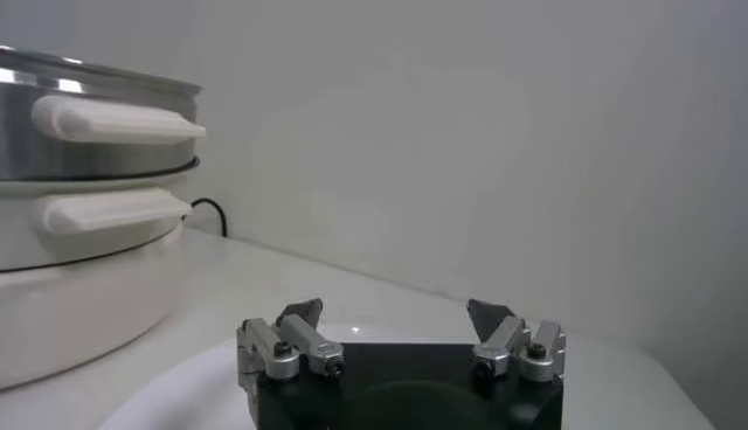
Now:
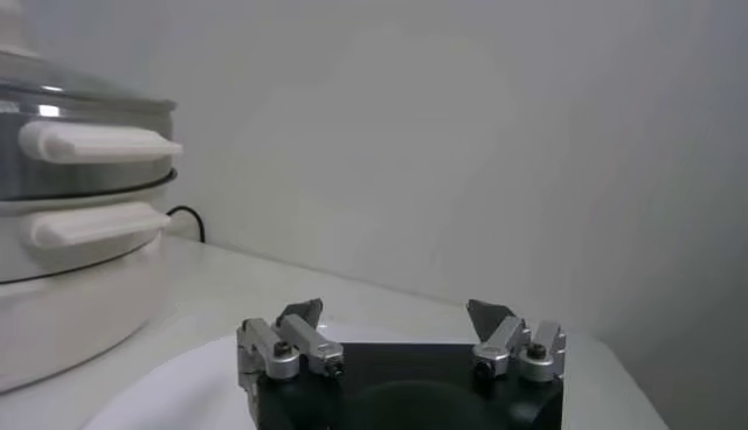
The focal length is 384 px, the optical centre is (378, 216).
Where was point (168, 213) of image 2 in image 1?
[191, 204]
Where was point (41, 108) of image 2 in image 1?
[61, 82]
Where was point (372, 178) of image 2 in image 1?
[401, 174]
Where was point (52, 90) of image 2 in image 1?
[72, 62]
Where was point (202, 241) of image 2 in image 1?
[224, 235]
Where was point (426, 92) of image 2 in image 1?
[463, 84]
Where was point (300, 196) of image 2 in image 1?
[325, 192]
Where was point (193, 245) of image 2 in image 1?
[214, 239]
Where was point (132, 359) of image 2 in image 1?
[146, 356]
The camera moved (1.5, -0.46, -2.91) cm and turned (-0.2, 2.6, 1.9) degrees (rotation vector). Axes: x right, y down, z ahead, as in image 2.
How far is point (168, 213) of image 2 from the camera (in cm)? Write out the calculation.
Same point in image 1: (191, 204)
Lens distortion: small
With the camera's turn undone = (191, 204) rotated by (0.2, -2.6, -1.9) degrees = (169, 209)
Shift in y = 209 − 213 = -4 px, too small to triangulate
Estimated depth ≈ 60.7 cm
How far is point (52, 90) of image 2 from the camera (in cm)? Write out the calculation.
Same point in image 1: (72, 62)
Lens distortion: small
With the camera's turn undone = (72, 62) rotated by (0.2, -2.6, -1.9) degrees = (37, 65)
Shift in y = 65 − 90 = -25 px
Pixels from centre = 65 − 216 = -151 px
Depth = (focal length × move down − pixels from centre × move ahead) / shift = (384 × (-0.46) − (-151) × (-2.91)) / (-25) = (-176.64 − 439.41) / (-25) = -616.05 / (-25) = 24.6 cm
